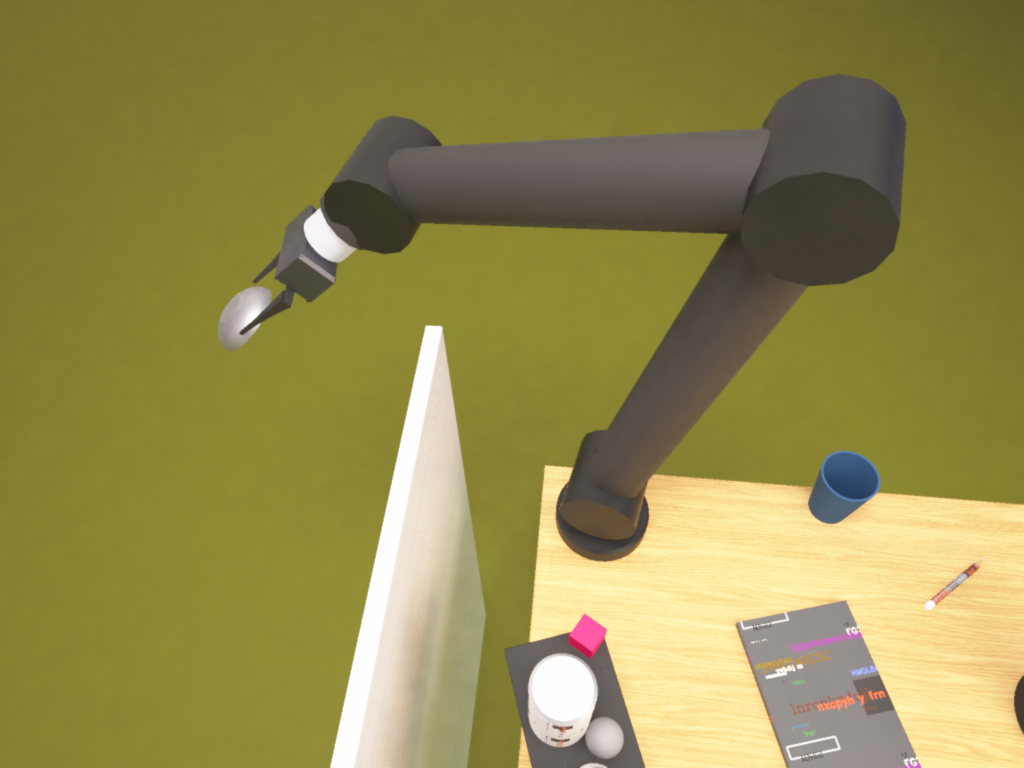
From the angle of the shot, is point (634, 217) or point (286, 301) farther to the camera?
point (286, 301)

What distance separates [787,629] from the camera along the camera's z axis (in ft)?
3.32

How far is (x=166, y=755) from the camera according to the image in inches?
66.66

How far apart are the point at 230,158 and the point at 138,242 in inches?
19.69

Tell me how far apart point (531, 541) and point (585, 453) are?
100.3 cm

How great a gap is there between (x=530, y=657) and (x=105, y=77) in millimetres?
3342

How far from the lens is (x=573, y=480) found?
3.285ft

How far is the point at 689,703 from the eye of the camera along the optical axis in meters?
0.97

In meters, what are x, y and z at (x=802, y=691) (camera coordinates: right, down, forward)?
(0.374, 0.395, 0.967)

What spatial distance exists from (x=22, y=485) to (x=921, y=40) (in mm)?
3765

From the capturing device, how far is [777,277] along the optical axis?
0.56 metres

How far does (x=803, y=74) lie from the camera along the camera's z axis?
10.214 feet

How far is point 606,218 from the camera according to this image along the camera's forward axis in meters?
0.64

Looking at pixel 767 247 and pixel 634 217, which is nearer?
pixel 767 247

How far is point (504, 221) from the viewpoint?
0.72 meters

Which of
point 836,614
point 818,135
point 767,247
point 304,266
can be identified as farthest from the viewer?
point 836,614

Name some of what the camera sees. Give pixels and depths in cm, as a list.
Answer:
- ball (604,737): 76.5 cm
- cup (845,481): 110.3 cm

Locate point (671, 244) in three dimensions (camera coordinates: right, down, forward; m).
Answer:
(0.546, -0.477, 2.572)
